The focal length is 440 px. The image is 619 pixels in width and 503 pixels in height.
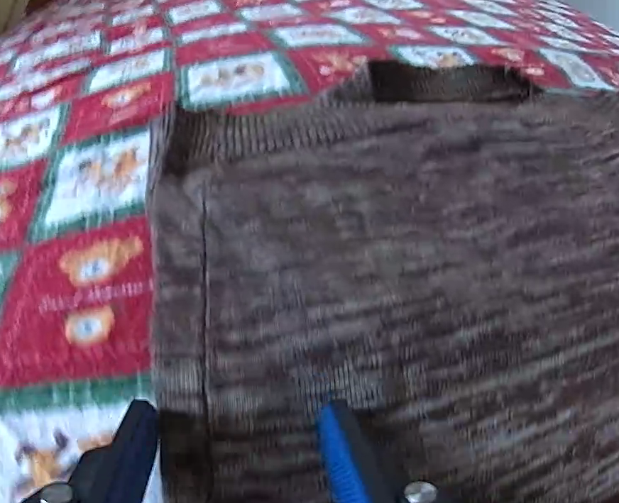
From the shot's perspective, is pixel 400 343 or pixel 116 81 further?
pixel 116 81

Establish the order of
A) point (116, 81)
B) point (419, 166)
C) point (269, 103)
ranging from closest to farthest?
point (419, 166)
point (269, 103)
point (116, 81)

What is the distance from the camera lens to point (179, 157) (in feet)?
0.699

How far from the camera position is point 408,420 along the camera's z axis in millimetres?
121

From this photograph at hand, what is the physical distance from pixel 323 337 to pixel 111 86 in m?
0.328

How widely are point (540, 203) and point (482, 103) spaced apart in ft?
0.427

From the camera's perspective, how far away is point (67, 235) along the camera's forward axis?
0.201 meters

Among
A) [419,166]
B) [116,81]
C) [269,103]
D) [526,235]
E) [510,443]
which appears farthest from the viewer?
[116,81]

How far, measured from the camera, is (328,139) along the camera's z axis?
231 millimetres

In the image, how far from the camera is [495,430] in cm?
11.9

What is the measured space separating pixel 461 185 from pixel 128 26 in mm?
602

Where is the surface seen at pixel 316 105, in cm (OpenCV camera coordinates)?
(0.6, -9.1, 26.2)

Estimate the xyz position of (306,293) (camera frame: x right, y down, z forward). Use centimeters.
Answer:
(-0.1, 1.5, 15.2)

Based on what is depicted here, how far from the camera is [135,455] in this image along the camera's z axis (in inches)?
3.32

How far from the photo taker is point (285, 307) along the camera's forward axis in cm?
14.6

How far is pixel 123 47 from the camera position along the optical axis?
19.27 inches

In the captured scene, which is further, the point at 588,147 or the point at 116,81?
the point at 116,81

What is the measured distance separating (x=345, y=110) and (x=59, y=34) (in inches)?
26.84

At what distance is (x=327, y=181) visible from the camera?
0.203 meters

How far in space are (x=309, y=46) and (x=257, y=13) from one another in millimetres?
226

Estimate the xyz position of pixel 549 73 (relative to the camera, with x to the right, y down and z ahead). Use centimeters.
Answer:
(24.9, -18.4, 36.8)

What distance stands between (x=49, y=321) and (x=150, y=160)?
0.346 feet

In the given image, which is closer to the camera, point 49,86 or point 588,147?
point 588,147
